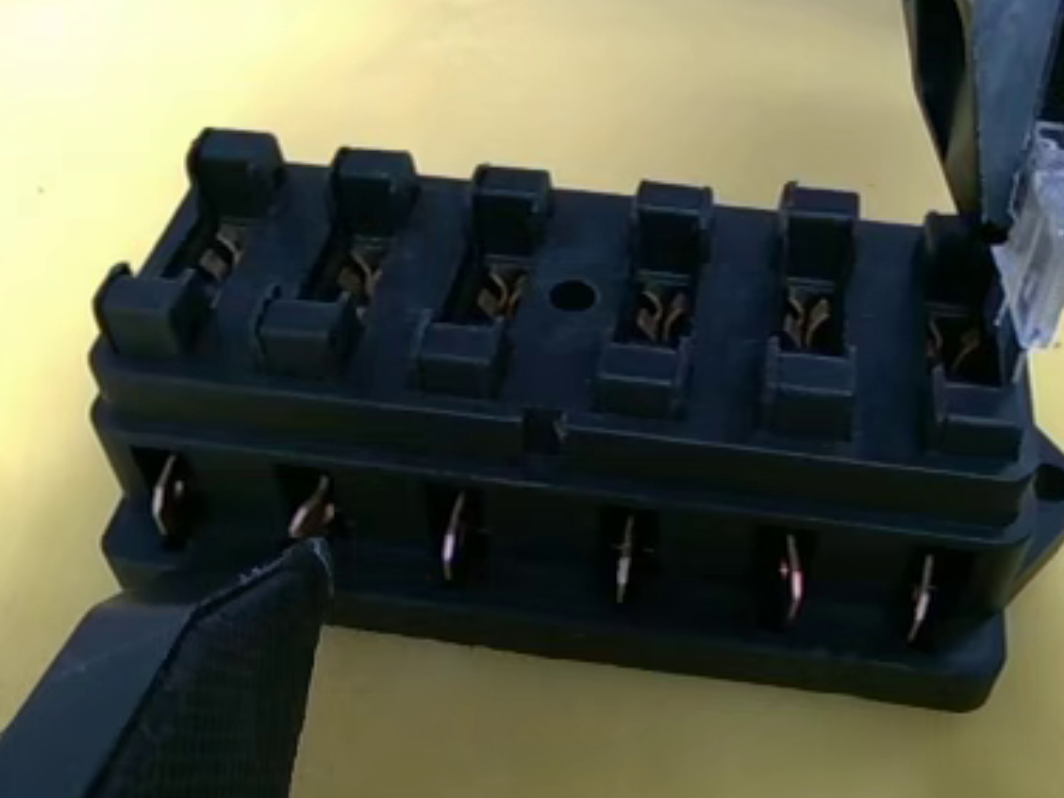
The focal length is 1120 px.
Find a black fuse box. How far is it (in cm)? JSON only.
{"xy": [677, 431], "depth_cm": 10.3}
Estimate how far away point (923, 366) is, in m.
0.108
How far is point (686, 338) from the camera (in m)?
0.106
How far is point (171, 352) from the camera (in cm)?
10.7
